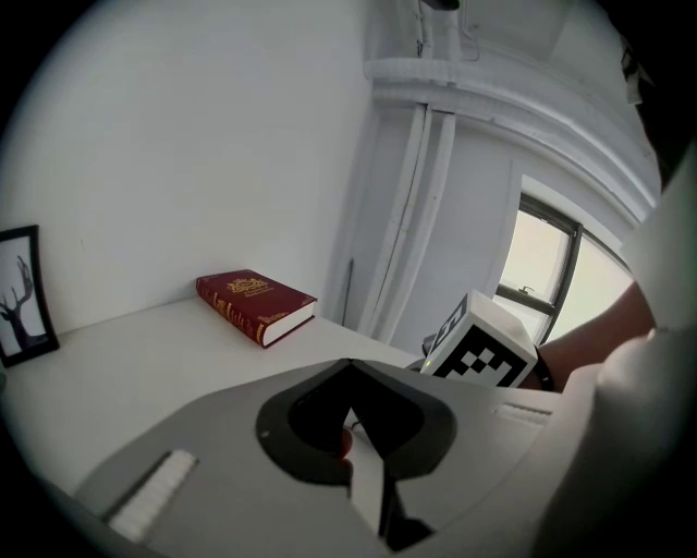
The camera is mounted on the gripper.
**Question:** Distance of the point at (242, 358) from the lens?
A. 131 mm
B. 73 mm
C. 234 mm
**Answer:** C

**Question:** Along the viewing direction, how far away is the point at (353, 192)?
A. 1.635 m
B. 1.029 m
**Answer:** B

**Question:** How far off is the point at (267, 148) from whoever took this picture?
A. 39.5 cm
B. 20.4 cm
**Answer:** A

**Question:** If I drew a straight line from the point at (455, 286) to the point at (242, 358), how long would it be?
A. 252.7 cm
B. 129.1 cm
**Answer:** B

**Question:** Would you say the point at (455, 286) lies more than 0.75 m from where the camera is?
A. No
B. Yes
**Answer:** B

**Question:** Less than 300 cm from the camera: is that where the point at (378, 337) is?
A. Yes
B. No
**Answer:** A

